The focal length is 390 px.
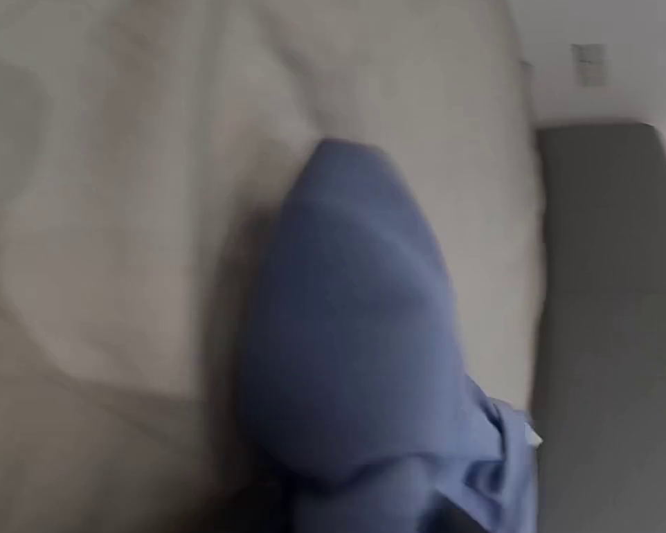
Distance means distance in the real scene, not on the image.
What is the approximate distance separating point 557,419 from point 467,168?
747mm

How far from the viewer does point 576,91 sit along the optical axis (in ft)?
3.875

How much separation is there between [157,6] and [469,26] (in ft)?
1.409

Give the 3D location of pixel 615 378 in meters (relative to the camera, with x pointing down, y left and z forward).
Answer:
(0.259, -0.669, 0.748)

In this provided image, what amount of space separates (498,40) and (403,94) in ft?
1.973

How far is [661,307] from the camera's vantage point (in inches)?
30.19

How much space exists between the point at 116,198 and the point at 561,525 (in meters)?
0.968

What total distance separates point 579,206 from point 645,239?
0.236 meters

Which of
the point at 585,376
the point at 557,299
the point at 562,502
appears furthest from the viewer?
the point at 557,299

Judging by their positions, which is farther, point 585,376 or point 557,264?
point 557,264

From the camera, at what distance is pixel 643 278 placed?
2.734 feet

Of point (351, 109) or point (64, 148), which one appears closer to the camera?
point (64, 148)

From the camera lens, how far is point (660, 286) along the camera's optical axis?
2.607 feet

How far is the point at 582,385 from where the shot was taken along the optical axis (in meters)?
0.786

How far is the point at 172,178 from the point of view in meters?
0.086

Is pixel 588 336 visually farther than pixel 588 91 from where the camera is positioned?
No

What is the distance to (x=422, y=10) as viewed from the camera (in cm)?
24.9

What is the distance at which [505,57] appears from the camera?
684 mm

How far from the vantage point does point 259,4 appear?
4.25 inches

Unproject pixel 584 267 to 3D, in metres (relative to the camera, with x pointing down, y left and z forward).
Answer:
(-0.005, -0.695, 0.946)

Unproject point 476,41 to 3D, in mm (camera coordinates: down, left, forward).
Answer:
(-282, -175, 419)

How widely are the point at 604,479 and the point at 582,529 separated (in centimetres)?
12.1

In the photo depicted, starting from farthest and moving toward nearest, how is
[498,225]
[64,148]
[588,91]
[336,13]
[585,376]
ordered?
[588,91]
[585,376]
[498,225]
[336,13]
[64,148]
